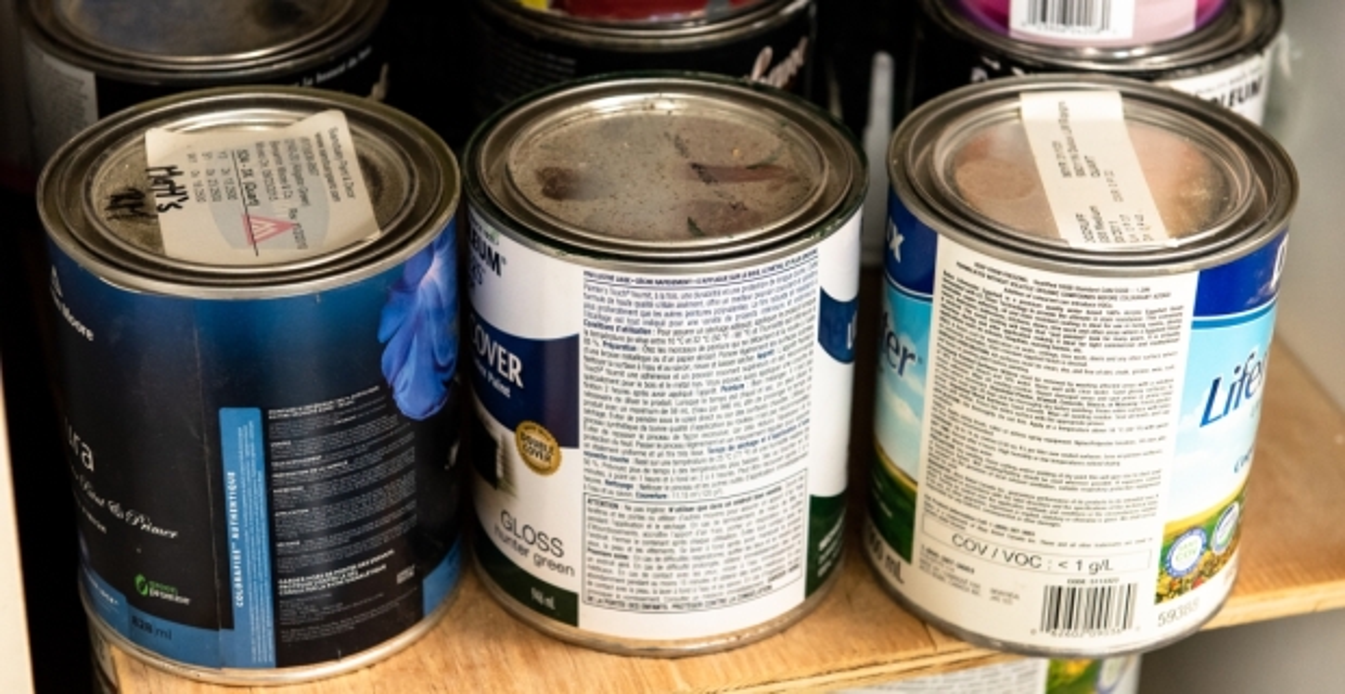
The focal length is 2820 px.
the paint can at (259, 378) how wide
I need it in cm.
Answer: 10.2 cm
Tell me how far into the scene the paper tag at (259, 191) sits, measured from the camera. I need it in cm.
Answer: 73.5 cm
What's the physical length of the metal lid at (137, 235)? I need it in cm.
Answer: 11.0 cm
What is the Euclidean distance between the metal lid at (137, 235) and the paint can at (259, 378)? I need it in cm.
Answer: 5.0 cm
